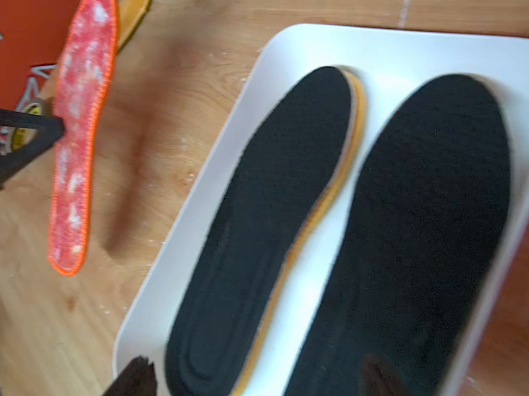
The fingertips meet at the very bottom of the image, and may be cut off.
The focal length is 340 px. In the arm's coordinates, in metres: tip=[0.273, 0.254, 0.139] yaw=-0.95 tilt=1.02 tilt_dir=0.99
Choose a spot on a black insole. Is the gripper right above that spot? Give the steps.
Black insole: at (429, 210)
Spot straight below the gripper: (358, 369)
Error right in the image ≈ 0.048 m
Error up in the image ≈ 0.071 m
Image right, in the arm's axes = (cos(yaw), sin(yaw)) = (cos(-0.95), sin(-0.95)) = (0.582, -0.813)
Image up, in the arm's axes = (-sin(yaw), cos(yaw)) = (0.813, 0.582)
Move = error right * image right + error up * image up = 0.048 * (0.582, -0.813) + 0.071 * (0.813, 0.582) = (0.086, 0.002) m
Target = tip + move = (0.273, 0.254) + (0.086, 0.002) = (0.359, 0.256) m
Length of the move = sqrt(0.086^2 + 0.002^2) = 0.086 m
Lined up (within 0.02 m)? 0.086 >= 0.02, so no
